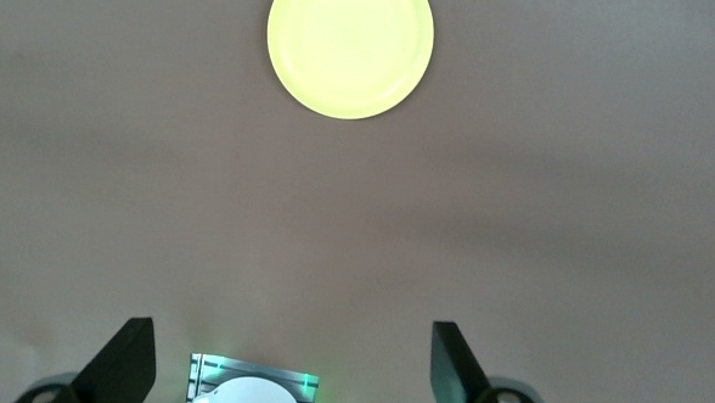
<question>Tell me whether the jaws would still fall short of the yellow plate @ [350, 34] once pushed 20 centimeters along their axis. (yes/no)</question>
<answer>yes</answer>
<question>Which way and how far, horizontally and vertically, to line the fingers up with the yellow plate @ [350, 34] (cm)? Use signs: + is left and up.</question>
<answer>-3.9, +16.0</answer>
